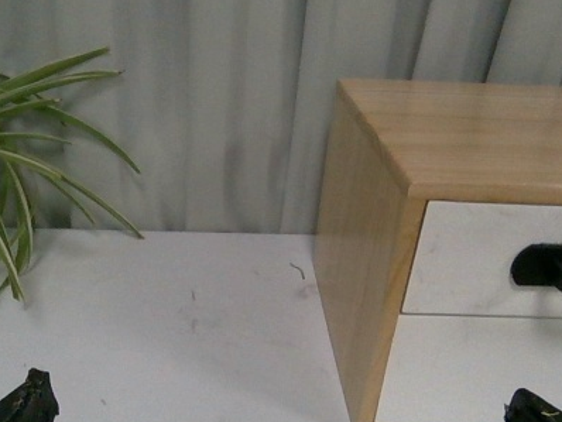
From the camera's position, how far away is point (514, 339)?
1.260 feet

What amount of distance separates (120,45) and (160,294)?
0.850ft

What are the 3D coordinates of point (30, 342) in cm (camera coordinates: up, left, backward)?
(-11.9, 22.7, -48.2)

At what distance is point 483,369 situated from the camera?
395 millimetres

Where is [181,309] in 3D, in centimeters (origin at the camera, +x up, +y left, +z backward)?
(-9.8, 9.9, -55.0)

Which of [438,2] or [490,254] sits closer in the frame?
[490,254]

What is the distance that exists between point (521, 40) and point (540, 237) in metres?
0.32

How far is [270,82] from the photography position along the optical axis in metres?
0.62

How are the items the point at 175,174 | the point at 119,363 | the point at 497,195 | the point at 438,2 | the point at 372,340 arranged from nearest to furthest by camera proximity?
the point at 497,195 < the point at 372,340 < the point at 119,363 < the point at 438,2 < the point at 175,174

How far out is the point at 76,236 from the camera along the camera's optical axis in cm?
66.3

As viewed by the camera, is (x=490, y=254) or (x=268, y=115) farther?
(x=268, y=115)

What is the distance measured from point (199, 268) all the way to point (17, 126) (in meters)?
0.25

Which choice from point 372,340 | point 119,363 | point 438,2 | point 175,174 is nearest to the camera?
point 372,340

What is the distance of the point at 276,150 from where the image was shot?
658 millimetres

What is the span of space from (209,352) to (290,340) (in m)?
0.08

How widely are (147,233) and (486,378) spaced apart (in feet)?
1.41

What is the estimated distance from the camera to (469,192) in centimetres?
33.5

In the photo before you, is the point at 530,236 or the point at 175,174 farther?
the point at 175,174

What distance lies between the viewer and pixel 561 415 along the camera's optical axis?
0.09m

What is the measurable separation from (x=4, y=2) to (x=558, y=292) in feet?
1.82

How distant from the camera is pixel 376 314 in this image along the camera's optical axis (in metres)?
0.38

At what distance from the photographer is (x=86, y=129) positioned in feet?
2.00

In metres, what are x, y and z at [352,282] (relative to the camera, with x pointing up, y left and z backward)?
(-0.058, -0.056, -0.457)
